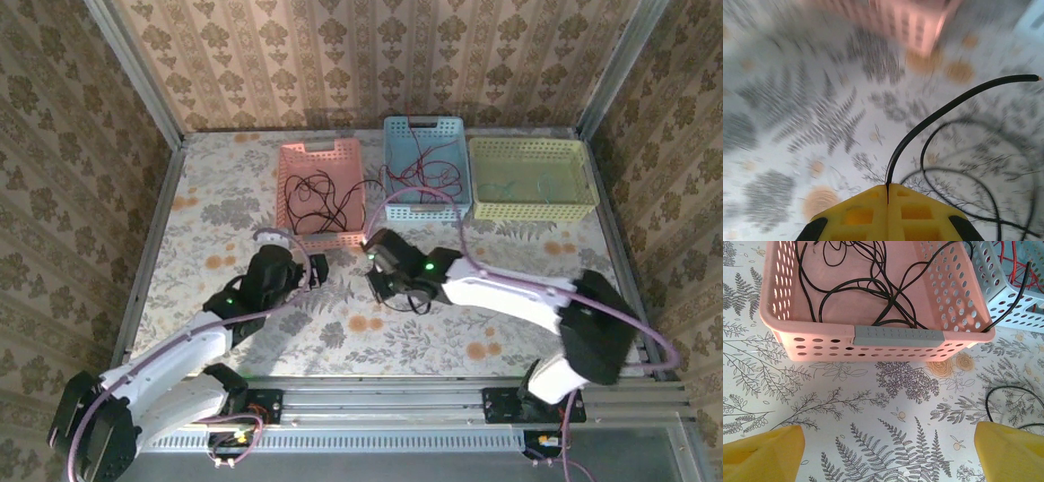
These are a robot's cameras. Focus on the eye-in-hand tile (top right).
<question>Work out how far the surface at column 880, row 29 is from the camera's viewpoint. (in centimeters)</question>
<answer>About 21.0 cm</answer>
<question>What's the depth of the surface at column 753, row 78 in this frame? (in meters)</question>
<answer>About 0.233 m</answer>
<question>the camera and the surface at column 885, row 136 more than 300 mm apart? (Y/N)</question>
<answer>N</answer>
